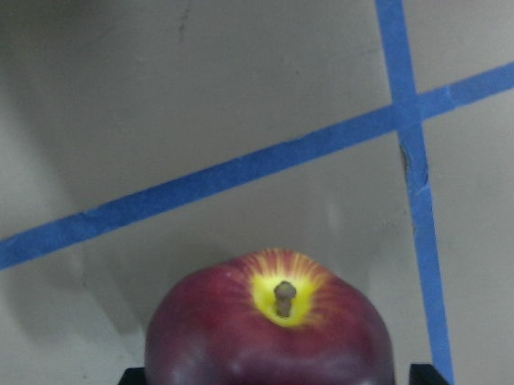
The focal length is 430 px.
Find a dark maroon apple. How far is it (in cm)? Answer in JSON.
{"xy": [270, 353], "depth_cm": 12.0}
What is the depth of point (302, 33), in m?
0.142
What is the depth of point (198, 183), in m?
0.150
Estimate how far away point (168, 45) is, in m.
0.133
